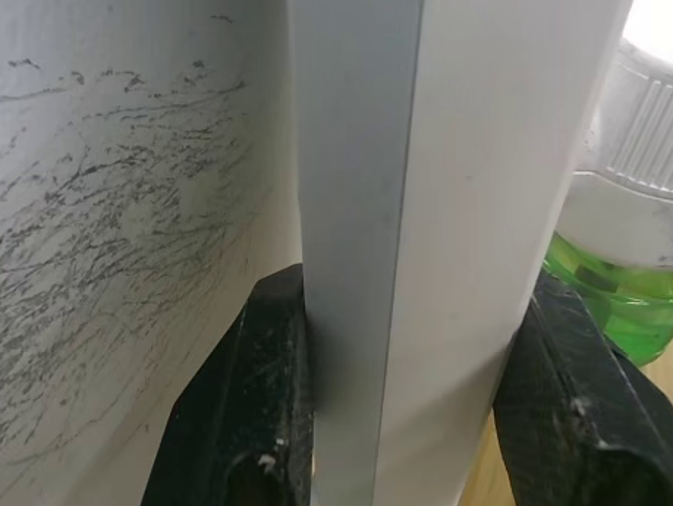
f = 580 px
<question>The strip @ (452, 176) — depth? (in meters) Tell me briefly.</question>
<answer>The distance between the lens and the strip @ (452, 176) is 0.059 m.</answer>
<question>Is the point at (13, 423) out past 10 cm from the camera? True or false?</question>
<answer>false</answer>
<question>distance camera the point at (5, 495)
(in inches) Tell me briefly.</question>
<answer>The distance from the camera to the point at (5, 495) is 3.3 in.</answer>
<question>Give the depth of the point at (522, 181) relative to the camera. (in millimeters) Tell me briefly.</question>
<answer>From the lens, the point at (522, 181) is about 60 mm away.</answer>
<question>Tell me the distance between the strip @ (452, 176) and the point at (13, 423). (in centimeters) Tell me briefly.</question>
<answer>The real-world distance between the strip @ (452, 176) and the point at (13, 423) is approximately 6.7 cm.</answer>
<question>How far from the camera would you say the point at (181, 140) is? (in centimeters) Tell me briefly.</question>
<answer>Along the camera's viewing axis, the point at (181, 140) is 8.4 cm out.</answer>
